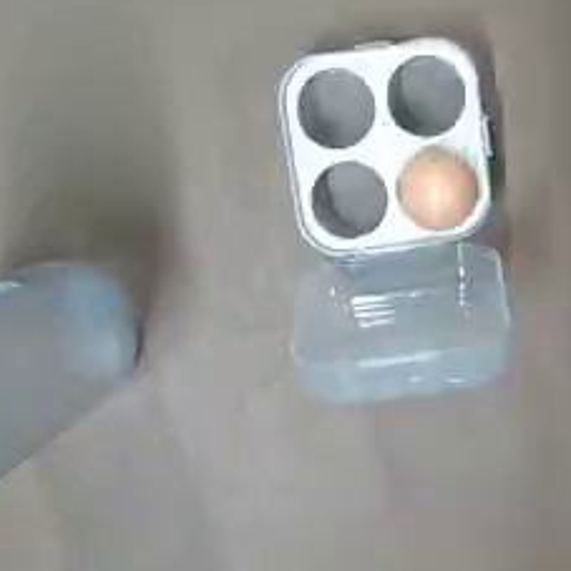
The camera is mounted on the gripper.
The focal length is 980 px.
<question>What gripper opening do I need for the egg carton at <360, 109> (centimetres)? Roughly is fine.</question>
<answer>My estimate is 11 centimetres.</answer>
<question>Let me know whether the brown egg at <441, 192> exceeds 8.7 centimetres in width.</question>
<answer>No.</answer>
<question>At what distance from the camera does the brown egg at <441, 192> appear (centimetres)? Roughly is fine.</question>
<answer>The brown egg at <441, 192> sits about 48 centimetres away.</answer>
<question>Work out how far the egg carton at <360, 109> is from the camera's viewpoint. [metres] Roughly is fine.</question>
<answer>0.51 metres.</answer>
